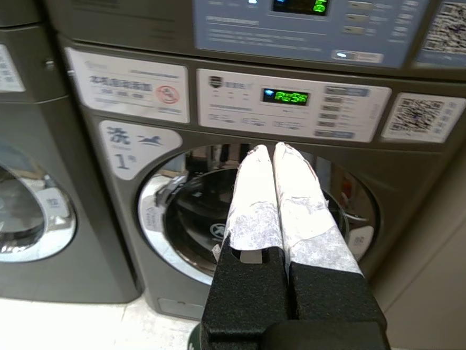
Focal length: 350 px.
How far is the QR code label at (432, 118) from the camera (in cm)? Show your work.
Actual span ≈ 10.7 cm
Opposite edges: (390, 115), (456, 121)
Apparent span = √((456 - 390)² + (121 - 115)²) = 66 px
Depth = focal length · actual span / apparent span = 350 · 10.7 / 66 = 56.7 cm
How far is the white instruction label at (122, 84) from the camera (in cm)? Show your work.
Actual span ≈ 18.7 cm
Opposite edges: (74, 77), (188, 95)
Apparent span = √((188 - 74)² + (95 - 77)²) = 115 px
Depth = focal length · actual span / apparent span = 350 · 18.7 / 115 = 56.9 cm
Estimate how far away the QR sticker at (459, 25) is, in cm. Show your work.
Actual span ≈ 6.4 cm
Opposite edges: (456, 54), (462, 3)
Apparent span = √((462 - 456)² + (54 - 3)²) = 51 px
Depth = focal length · actual span / apparent span = 350 · 6.4 / 51 = 43.9 cm
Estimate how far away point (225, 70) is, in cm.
49.2
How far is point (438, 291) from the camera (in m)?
0.863
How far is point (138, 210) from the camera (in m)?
0.767
